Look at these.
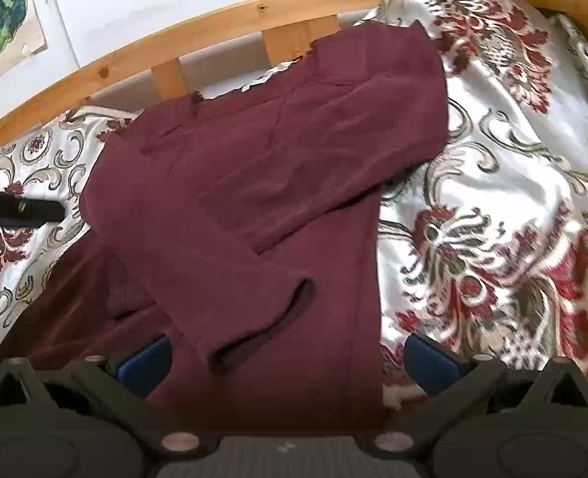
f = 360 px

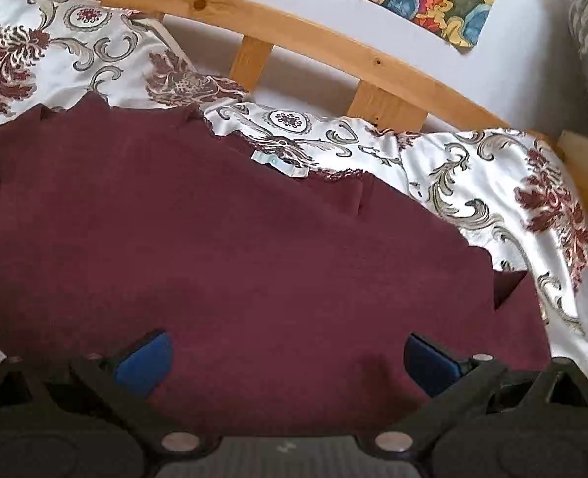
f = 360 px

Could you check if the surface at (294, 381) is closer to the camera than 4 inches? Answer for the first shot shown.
no
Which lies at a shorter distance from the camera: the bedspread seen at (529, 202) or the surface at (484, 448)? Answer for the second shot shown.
That would be the surface at (484, 448).
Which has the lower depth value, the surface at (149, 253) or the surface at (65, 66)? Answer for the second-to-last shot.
I'd say the surface at (149, 253).
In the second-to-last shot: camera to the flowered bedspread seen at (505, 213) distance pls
Somewhere near 8.0 inches.
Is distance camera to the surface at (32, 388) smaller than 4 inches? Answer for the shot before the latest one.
yes
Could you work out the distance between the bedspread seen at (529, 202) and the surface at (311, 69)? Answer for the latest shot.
Just about 14.9 inches.
